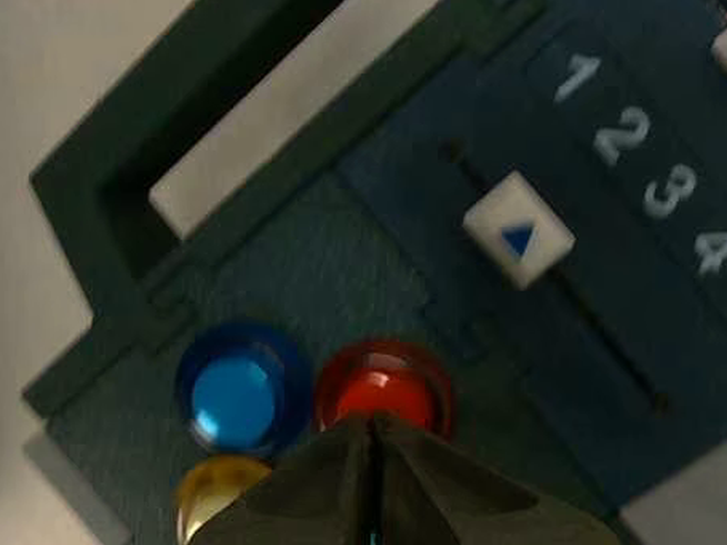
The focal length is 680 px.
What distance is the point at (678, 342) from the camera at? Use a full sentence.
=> The depth of the point at (678, 342) is 144 mm.
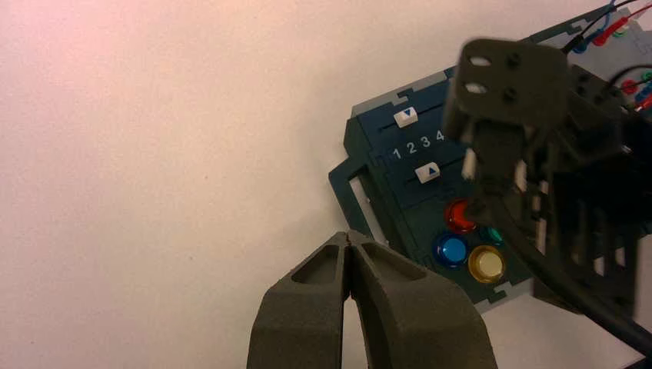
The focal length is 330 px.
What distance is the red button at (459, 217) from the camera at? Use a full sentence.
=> The depth of the red button at (459, 217) is 295 mm.
